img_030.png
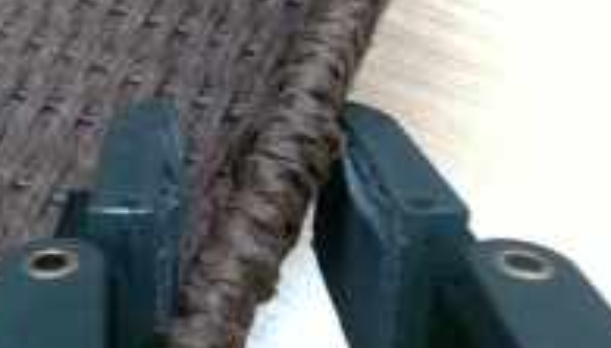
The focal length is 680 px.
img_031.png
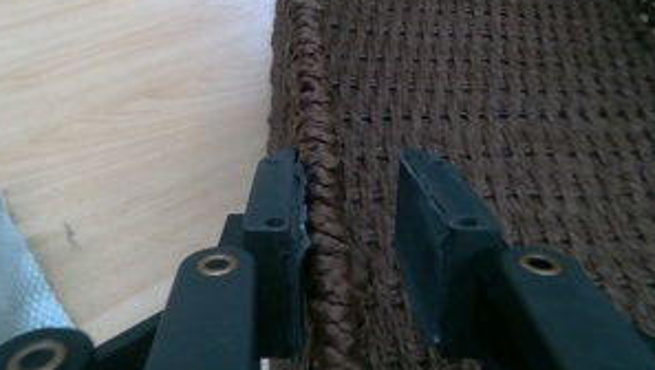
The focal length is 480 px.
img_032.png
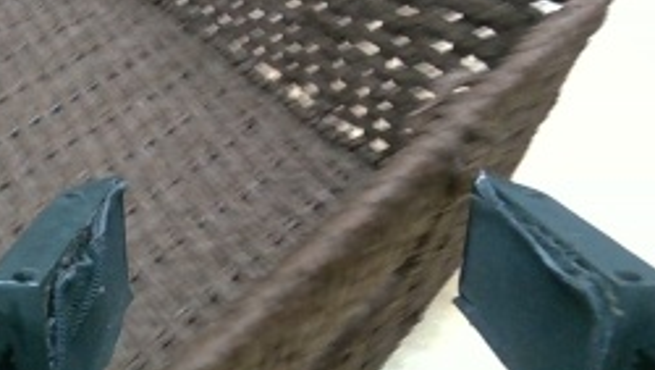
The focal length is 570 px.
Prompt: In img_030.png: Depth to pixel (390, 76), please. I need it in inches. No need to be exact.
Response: 9 inches

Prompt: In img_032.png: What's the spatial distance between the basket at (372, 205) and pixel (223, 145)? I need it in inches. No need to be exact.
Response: 7 inches

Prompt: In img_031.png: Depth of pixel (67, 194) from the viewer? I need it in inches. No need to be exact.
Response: 9 inches

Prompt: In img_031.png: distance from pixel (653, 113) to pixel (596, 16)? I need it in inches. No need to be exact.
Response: 3 inches

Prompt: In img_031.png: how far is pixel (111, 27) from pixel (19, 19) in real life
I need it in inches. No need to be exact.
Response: 2 inches

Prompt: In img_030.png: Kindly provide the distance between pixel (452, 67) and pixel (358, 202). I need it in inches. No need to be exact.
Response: 7 inches

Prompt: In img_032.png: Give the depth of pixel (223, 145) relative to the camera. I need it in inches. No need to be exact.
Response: 10 inches

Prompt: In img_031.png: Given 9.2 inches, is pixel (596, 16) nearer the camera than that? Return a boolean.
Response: False

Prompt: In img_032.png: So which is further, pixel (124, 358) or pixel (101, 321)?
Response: Pixel (124, 358)

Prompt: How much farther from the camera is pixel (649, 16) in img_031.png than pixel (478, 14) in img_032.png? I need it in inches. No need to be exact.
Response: 4 inches

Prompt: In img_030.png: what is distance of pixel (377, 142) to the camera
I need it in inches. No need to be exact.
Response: 4 inches

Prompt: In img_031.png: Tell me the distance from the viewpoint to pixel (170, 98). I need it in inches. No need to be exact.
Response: 10 inches

